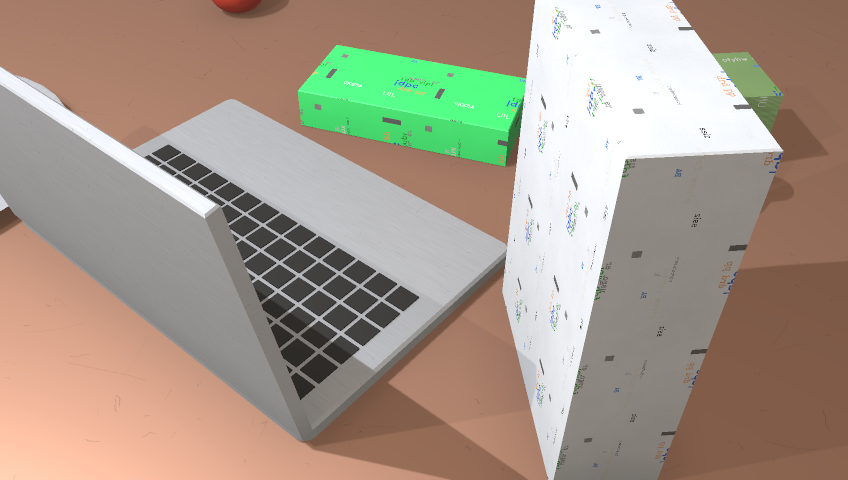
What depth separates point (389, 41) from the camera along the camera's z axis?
804mm

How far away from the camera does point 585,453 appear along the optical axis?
16.22 inches

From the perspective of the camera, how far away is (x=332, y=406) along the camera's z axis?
18.09 inches

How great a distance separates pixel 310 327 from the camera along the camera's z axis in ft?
1.648

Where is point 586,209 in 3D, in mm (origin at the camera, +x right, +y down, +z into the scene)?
(68, -13, 337)

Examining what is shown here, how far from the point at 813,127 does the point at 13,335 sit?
25.62 inches

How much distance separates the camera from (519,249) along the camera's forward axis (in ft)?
1.574

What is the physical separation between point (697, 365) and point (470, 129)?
317 mm

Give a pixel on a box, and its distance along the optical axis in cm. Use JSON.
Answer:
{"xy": [415, 104], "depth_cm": 65.4}

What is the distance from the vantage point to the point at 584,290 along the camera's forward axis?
0.347m

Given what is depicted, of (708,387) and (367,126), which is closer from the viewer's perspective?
(708,387)

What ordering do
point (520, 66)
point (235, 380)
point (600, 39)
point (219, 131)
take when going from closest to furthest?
point (600, 39) → point (235, 380) → point (219, 131) → point (520, 66)

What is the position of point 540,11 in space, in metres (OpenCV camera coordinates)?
(0.057, -0.113, 0.395)

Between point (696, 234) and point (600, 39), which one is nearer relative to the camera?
point (696, 234)

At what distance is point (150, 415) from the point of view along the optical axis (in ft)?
1.533

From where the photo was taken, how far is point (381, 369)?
0.484m

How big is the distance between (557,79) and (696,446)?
23.0cm

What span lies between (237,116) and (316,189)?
4.89 inches
